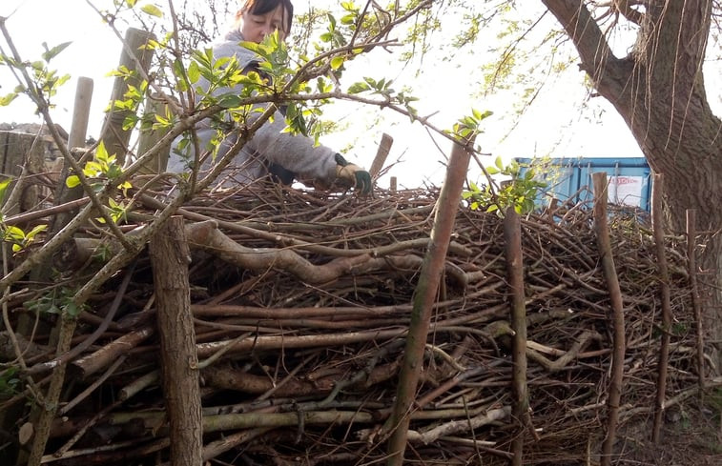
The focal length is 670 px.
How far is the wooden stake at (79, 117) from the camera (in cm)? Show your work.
Opposite edges: (86, 76), (75, 148)
Actual size: about 34.2 cm
Apparent size = sqrt((86 - 75)^2 + (148 - 76)^2) = 73 px
Distance from the camera = focal length * actual size / apparent size = 670 * 34.2 / 73 = 313.9 cm
